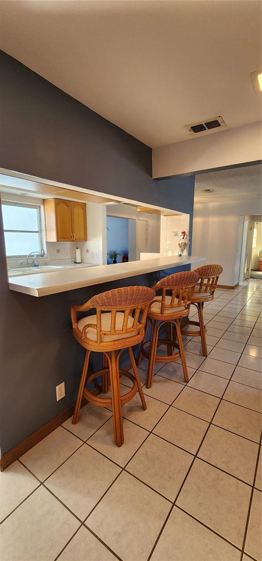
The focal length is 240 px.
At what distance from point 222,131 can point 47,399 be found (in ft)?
8.96

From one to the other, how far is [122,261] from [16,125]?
20.3 feet

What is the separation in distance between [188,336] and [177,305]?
4.92 feet

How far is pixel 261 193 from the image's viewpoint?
574 cm

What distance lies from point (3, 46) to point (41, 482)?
7.74 ft

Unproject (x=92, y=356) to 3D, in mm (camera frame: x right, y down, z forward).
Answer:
(-331, 659, 2061)

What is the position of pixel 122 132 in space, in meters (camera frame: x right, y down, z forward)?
(-0.08, -1.38, 2.21)

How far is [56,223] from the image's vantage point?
425 centimetres

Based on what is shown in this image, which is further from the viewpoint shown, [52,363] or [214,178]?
[214,178]

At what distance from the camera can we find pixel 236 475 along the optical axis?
139 centimetres

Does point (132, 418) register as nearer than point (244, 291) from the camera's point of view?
Yes

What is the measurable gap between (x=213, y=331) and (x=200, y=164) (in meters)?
2.37

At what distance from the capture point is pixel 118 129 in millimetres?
2152

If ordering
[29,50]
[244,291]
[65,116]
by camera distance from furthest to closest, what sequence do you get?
[244,291] > [65,116] > [29,50]

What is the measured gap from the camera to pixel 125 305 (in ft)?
4.63

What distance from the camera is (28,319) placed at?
1.49 meters

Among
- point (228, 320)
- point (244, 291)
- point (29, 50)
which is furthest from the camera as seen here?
point (244, 291)

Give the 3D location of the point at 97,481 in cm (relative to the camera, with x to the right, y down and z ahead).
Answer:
(-19, 115, 135)

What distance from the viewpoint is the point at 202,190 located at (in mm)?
5230

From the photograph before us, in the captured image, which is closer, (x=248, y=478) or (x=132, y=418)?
(x=248, y=478)

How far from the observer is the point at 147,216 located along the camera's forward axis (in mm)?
7117

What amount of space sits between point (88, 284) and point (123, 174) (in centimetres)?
126

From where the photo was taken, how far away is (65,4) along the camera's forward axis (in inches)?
39.5
